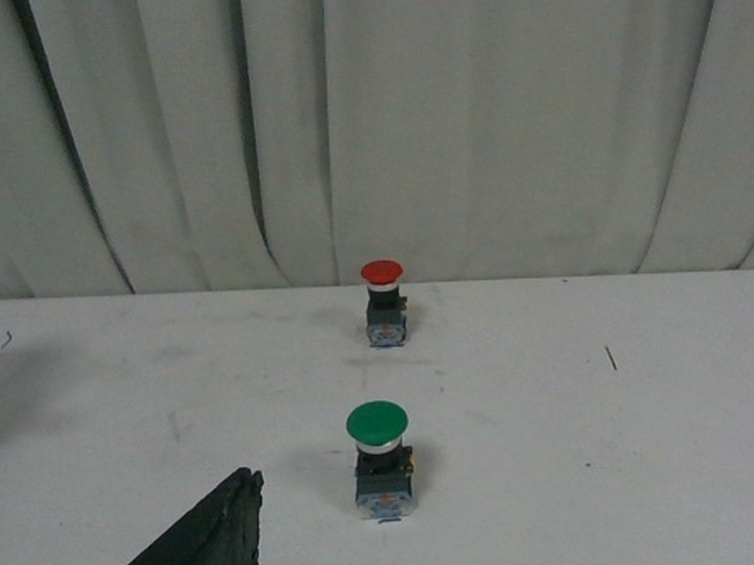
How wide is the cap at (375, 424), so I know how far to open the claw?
3.6 cm

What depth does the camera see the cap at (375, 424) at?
39.9 cm

